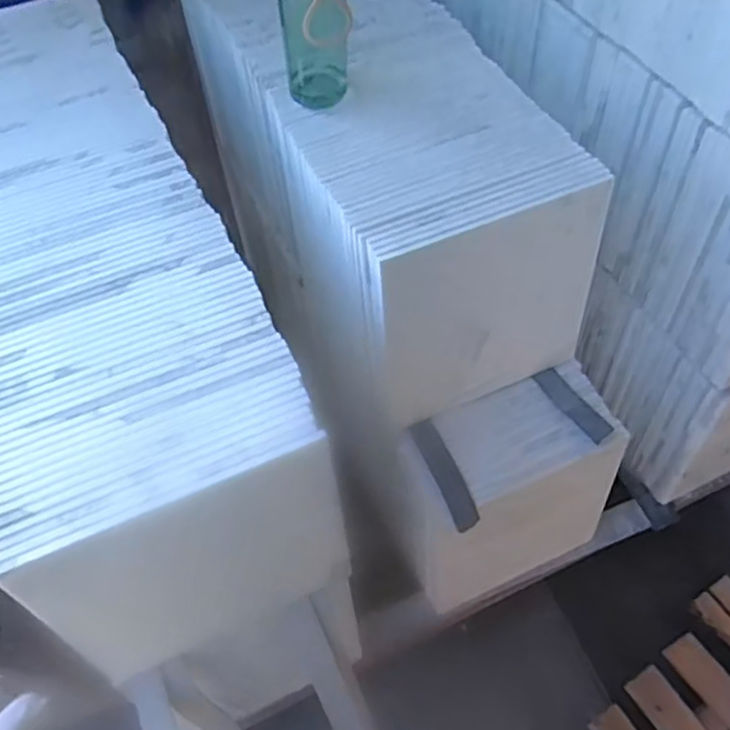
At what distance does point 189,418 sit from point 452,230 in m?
0.352

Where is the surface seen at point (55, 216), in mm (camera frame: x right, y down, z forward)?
(-360, -171, 745)

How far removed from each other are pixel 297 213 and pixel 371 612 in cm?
63.0

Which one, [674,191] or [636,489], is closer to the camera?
[674,191]

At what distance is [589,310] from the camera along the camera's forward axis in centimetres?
117.1

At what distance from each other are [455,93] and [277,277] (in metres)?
0.515

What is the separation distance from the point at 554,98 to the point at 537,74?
5.0 cm

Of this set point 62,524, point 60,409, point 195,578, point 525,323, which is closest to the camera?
point 62,524

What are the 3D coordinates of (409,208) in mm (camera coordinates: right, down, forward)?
(49, -178, 759)

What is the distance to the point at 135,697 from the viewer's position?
0.750m

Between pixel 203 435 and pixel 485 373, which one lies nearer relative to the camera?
pixel 203 435

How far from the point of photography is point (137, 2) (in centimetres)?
125.0

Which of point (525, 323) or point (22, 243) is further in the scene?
point (525, 323)

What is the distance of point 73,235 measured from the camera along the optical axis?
0.728 m

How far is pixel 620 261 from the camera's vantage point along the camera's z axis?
41.30 inches

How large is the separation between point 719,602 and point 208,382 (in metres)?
1.026

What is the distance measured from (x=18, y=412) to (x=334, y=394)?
1.782 feet

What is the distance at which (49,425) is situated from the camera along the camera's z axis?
599 mm

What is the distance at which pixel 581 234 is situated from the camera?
814 millimetres

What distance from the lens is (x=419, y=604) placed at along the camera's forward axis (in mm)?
1077

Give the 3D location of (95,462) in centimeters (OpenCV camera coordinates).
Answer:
(-24.7, 9.0, 58.4)

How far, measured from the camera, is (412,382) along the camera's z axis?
865 mm

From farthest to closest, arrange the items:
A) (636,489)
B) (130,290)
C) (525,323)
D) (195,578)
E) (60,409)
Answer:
(636,489)
(525,323)
(195,578)
(130,290)
(60,409)
